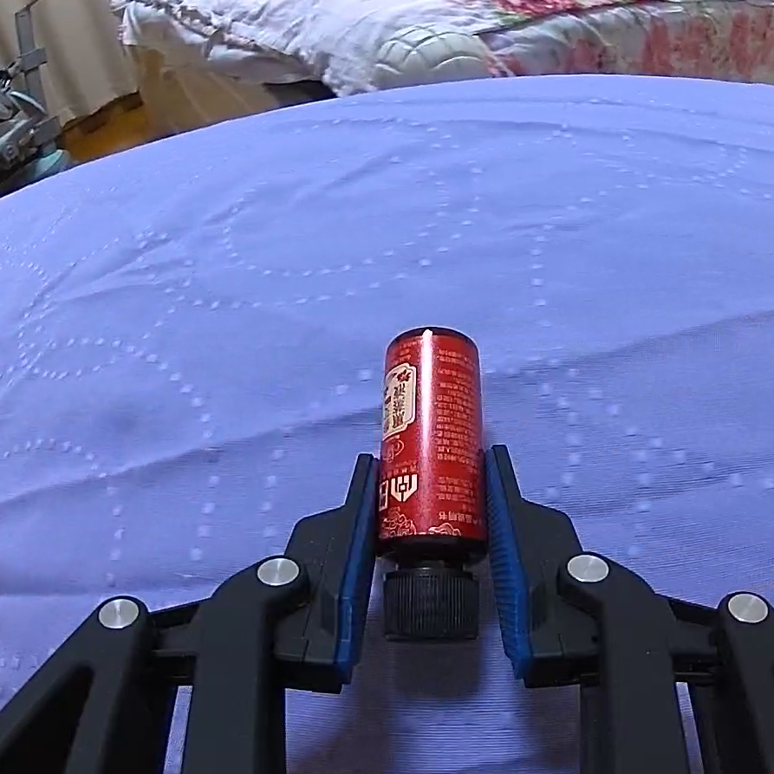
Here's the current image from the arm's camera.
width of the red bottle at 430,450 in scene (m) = 0.021
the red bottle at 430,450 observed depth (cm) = 10.4
